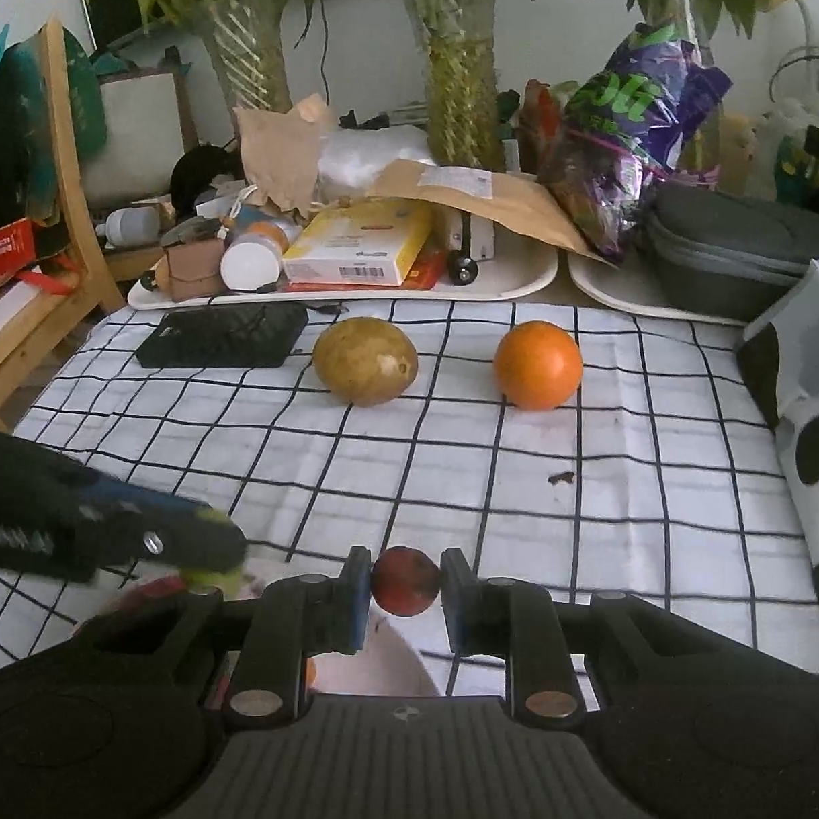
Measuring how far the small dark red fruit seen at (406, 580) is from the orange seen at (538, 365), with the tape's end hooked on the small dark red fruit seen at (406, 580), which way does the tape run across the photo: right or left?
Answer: right
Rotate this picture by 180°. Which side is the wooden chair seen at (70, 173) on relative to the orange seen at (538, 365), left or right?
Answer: right
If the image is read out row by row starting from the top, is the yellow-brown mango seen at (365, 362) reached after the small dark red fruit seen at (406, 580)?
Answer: no
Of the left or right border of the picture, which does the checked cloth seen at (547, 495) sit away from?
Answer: left
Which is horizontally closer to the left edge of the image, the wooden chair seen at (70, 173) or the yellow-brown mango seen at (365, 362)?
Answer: the wooden chair
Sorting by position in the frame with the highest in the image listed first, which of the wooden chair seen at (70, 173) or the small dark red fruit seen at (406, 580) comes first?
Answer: the wooden chair
